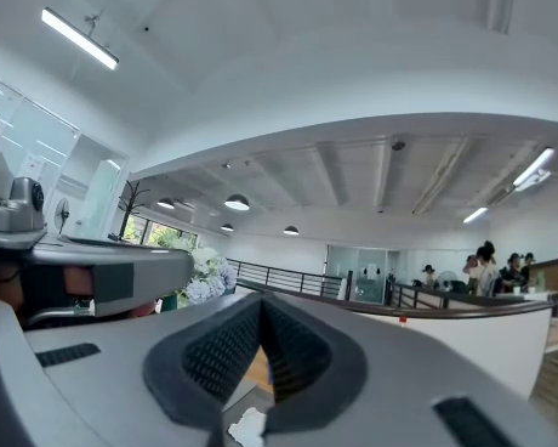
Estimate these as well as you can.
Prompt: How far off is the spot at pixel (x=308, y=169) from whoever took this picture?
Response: 4605 mm

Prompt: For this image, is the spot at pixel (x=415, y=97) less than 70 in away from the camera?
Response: yes

